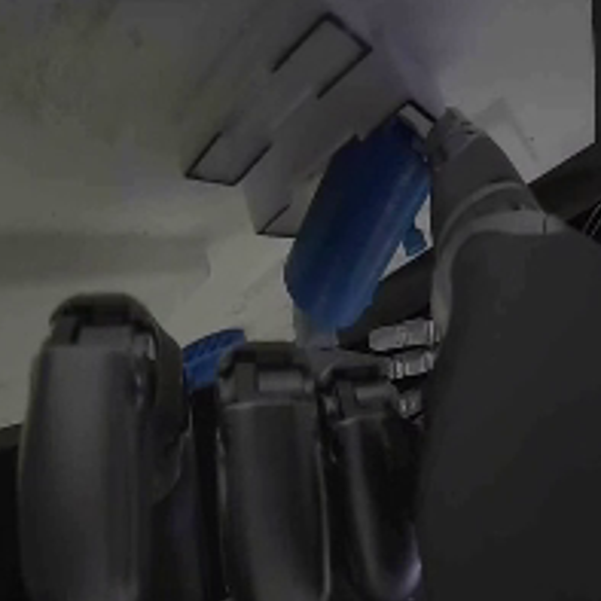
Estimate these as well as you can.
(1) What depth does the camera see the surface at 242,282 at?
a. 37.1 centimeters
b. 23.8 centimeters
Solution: b. 23.8 centimeters
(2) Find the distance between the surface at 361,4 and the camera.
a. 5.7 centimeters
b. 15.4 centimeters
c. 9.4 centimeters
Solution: c. 9.4 centimeters
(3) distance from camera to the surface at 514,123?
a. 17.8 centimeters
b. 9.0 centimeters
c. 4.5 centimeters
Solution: a. 17.8 centimeters
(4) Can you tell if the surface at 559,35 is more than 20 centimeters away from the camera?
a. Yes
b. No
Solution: b. No
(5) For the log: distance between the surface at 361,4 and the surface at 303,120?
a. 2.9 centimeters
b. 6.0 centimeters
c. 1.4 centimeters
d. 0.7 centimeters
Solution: a. 2.9 centimeters
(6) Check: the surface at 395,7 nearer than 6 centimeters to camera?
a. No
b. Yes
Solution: a. No
